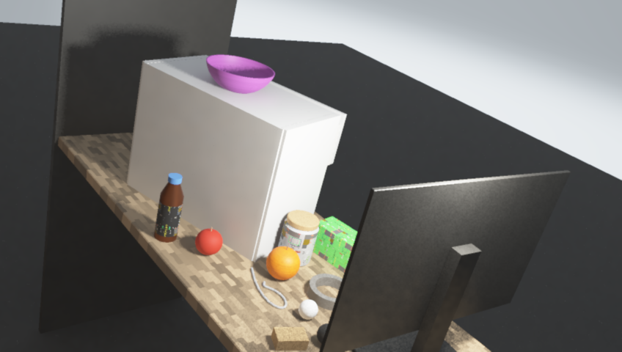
[request] Tell me the distance from the viewpoint to the bowl near [239, 69]. [m] Digits only.
[reply] 1.49
[request] Tell me the distance from the viewpoint to the ball near [308, 309]. [m] Digits only.
[reply] 1.24
[request] Tell me the distance from the viewpoint to the box near [290, 339]. [m] Digits only.
[reply] 1.15
[request] Tell me the distance from the viewpoint to point [238, 216]. [m] Digits only.
[reply] 1.39
[request] Tell me the distance from the viewpoint to point [289, 271]. [m] Digits only.
[reply] 1.33
[request] Tell me the distance from the viewpoint to point [372, 263]. [m] Digits only.
[reply] 0.98
